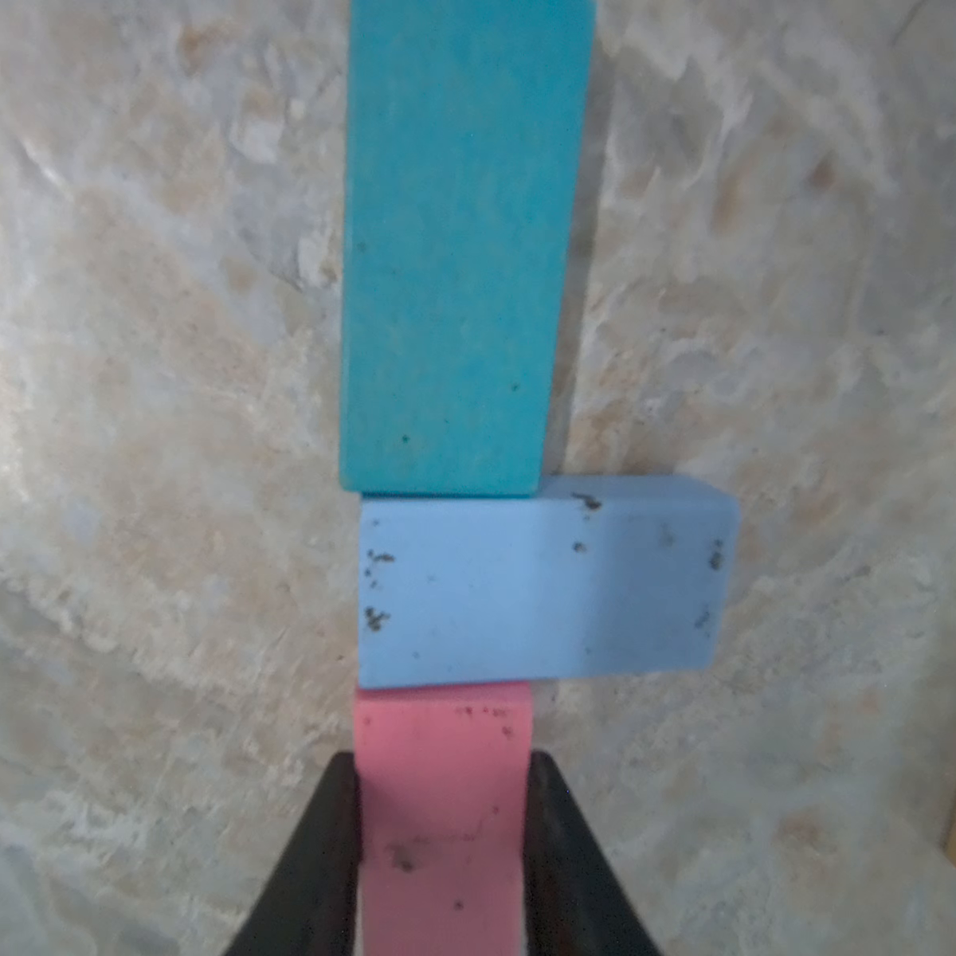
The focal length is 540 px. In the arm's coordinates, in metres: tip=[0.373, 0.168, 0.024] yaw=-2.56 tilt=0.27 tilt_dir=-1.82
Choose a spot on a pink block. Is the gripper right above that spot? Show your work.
Pink block: pixel (441, 795)
Going straight down, the gripper lands at: (451, 783)
Offset right in the picture ≈ -0.004 m
Offset up in the picture ≈ 0.004 m
Picture right, in the arm's axes = (cos(yaw), sin(yaw)) = (cos(-2.56), sin(-2.56)) = (-0.836, -0.549)
Picture up, in the arm's axes = (-sin(yaw), cos(yaw)) = (0.549, -0.836)
Move = offset right × picture right + offset up × picture up = -0.004 × (-0.836, -0.549) + 0.004 × (0.549, -0.836) = (0.006, -0.001) m
New position = tip + move = (0.373, 0.168) + (0.006, -0.001) = (0.379, 0.167) m
Distance to move = √(0.006² + (-0.001)²) = 0.006 m
Lined up (within 0.02 m)? 0.006 < 0.02, so yes
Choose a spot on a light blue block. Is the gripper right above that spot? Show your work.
Light blue block: pixel (545, 580)
Going straight down, the gripper lands at: (451, 783)
Offset right in the picture ≈ 0.013 m
Offset up in the picture ≈ 0.037 m
Picture right, in the arm's axes = (cos(yaw), sin(yaw)) = (cos(-2.56), sin(-2.56)) = (-0.836, -0.549)
Picture up, in the arm's axes = (-sin(yaw), cos(yaw)) = (0.549, -0.836)
Move = offset right × picture right + offset up × picture up = 0.013 × (-0.836, -0.549) + 0.037 × (0.549, -0.836) = (0.009, -0.038) m
New position = tip + move = (0.373, 0.168) + (0.009, -0.038) = (0.382, 0.130) m
Distance to move = √(0.009² + (-0.038)²) = 0.039 m
Lined up (within 0.02 m)? 0.039 ≥ 0.02, so no
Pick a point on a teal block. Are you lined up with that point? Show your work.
Teal block: pixel (453, 249)
Going straight down, the gripper lands at: (451, 783)
Offset right in the picture ≈ -0.002 m
Offset up in the picture ≈ 0.083 m
Picture right, in the arm's axes = (cos(yaw), sin(yaw)) = (cos(-2.56), sin(-2.56)) = (-0.836, -0.549)
Picture up, in the arm's axes = (-sin(yaw), cos(yaw)) = (0.549, -0.836)
Move = offset right × picture right + offset up × picture up = -0.002 × (-0.836, -0.549) + 0.083 × (0.549, -0.836) = (0.047, -0.068) m
New position = tip + move = (0.373, 0.168) + (0.047, -0.068) = (0.420, 0.100) m
Distance to move = √(0.047² + (-0.068)²) = 0.083 m
Lined up (within 0.02 m)? 0.083 ≥ 0.02, so no
